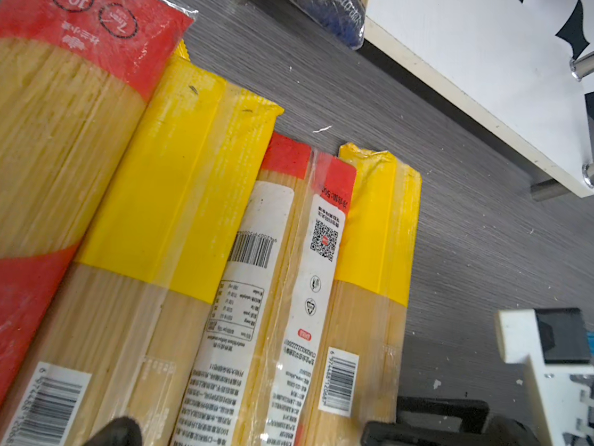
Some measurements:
Has the spot at pixel (x=45, y=80) got more than 10 inches of space between it and the camera?
[a] Yes [b] No
[b] No
What's the distance from my viewpoint to the spot at pixel (x=11, y=385)?
[a] 12.7 inches [b] 25.5 inches [c] 6.3 inches [d] 3.1 inches
[c] 6.3 inches
camera to the spot at pixel (x=230, y=153) distance pls
[a] 2.0 inches [b] 1.0 inches [c] 9.3 inches [d] 4.4 inches
[c] 9.3 inches
From this vantage point, how far off is the spot at pixel (x=507, y=40)?
[a] 7.7 inches [b] 16.3 inches
[b] 16.3 inches
What's the length of the vector from the spot at pixel (x=553, y=108) to the spot at pixel (x=507, y=40)?
[a] 4.0 inches [b] 2.0 inches [c] 1.0 inches
[a] 4.0 inches
